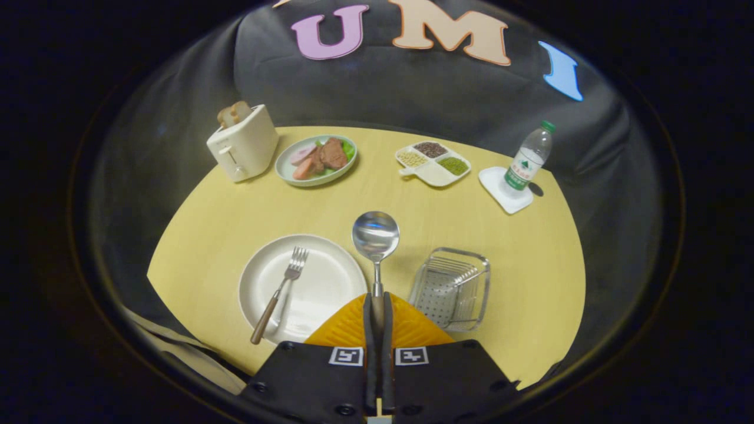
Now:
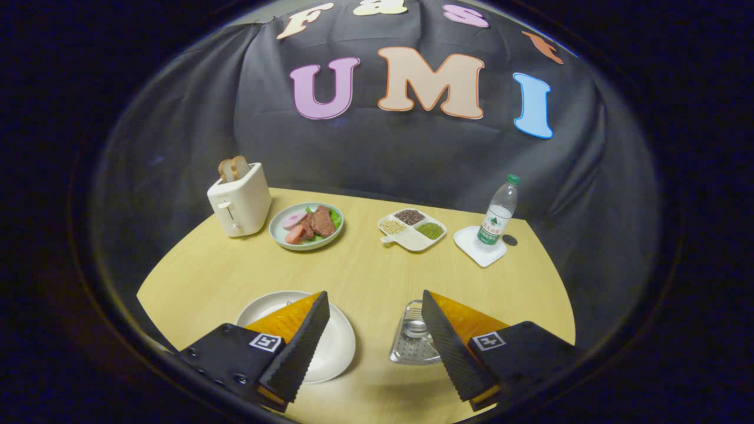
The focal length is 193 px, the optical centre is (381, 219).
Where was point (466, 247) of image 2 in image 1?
[492, 188]
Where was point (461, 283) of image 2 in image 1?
[485, 228]
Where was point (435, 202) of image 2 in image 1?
[458, 138]
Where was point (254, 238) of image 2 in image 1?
[259, 179]
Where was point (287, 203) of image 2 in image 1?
[295, 139]
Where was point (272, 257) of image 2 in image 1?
[280, 197]
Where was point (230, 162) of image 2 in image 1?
[230, 109]
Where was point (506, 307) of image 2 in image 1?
[529, 265]
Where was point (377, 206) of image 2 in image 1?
[394, 138]
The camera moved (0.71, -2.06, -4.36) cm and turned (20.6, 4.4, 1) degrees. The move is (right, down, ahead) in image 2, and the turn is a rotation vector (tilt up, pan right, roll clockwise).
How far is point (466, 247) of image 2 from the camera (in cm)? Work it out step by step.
Match in image 1: (492, 188)
Lens distortion: too large to triangulate
Estimated depth ≈ 47.3 cm
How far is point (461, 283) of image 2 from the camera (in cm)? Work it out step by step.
Match in image 1: (485, 228)
Lens distortion: too large to triangulate
Estimated depth ≈ 37.5 cm
